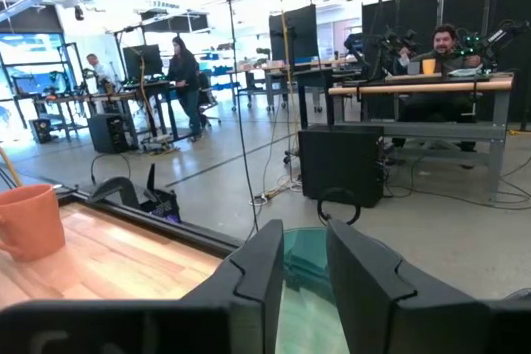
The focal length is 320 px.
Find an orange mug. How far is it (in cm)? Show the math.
Pixel: (22, 210)
Endpoints: (12, 189), (26, 260)
Span in the image = sqrt((26 - 12)^2 + (260 - 189)^2) = 72 px
Real span: about 11.2 cm
Depth = focal length * real span / span in the image = 320 * 11.2 / 72 = 49.8 cm
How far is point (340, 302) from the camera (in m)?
0.093
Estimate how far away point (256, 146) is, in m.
4.161
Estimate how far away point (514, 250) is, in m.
1.845
